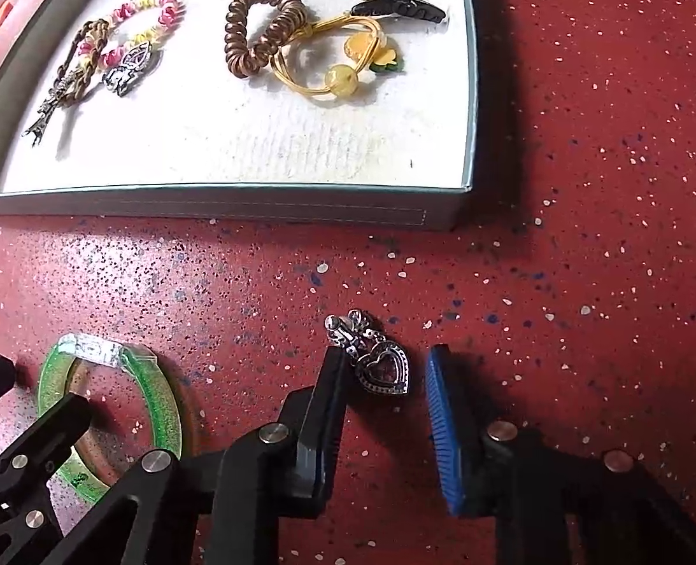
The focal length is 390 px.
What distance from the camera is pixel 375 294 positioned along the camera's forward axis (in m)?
0.136

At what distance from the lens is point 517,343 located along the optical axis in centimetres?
12.7

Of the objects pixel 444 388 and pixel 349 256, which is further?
pixel 349 256

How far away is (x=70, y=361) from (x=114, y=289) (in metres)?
0.041

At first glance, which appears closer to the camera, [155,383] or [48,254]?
[155,383]

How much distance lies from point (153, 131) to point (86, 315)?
89 mm

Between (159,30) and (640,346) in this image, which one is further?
(159,30)

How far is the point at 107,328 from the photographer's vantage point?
0.474ft

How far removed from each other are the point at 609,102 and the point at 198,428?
9.01 inches

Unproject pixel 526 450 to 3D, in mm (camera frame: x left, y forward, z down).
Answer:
(-37, 72, 37)

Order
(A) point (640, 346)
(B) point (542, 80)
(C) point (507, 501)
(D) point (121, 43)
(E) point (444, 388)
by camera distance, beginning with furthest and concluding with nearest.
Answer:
(D) point (121, 43) > (B) point (542, 80) > (A) point (640, 346) > (E) point (444, 388) > (C) point (507, 501)

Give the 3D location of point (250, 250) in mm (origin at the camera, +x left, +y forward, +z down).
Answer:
(37, 144, -12)

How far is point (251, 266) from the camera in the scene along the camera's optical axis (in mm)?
143

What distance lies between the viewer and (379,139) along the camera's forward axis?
0.145m

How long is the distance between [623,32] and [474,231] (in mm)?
170

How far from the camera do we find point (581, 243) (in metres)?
0.131

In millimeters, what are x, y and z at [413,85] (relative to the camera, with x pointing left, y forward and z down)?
(-27, 149, -83)

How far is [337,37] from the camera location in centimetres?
15.7

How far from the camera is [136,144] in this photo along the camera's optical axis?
15.8 centimetres

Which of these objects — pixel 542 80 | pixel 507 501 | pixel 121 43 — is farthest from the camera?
pixel 121 43

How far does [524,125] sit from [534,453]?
0.427ft

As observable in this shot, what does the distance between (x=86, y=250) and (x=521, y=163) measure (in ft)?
0.639

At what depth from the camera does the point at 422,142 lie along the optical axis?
0.471 feet
